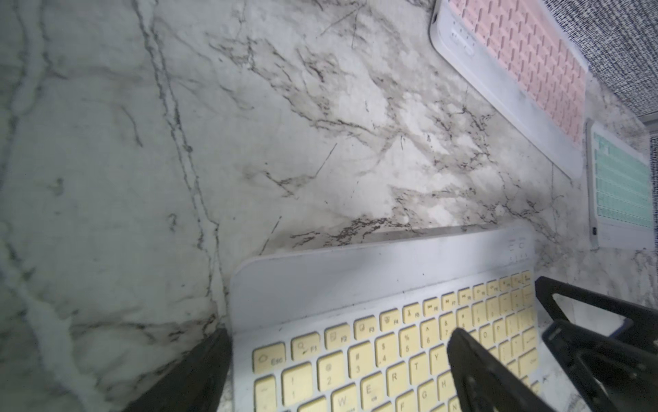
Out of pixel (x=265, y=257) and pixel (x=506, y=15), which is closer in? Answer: pixel (x=265, y=257)
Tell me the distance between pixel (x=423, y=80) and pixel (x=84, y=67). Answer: 6.6 inches
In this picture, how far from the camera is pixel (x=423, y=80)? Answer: 6.1 inches
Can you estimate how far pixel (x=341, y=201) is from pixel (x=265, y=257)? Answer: 1.8 inches
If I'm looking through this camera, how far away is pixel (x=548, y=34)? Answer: 9.4 inches
